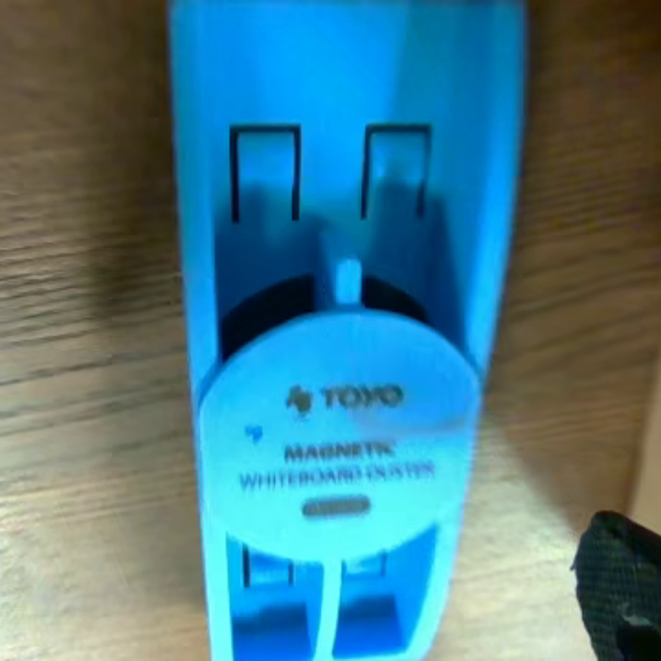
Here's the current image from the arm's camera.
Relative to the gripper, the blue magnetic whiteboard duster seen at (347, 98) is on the right.
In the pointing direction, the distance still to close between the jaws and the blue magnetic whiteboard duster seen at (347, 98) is thirty-three millimetres.
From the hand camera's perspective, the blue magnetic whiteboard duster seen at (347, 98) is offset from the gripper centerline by sixty-four millimetres up.
